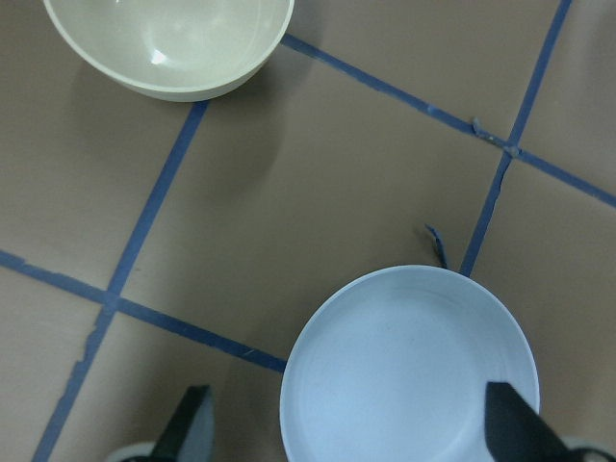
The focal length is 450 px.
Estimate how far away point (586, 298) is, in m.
0.39
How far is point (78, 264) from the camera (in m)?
0.32
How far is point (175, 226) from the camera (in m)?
0.33
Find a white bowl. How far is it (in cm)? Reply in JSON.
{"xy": [392, 365], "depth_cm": 34.9}
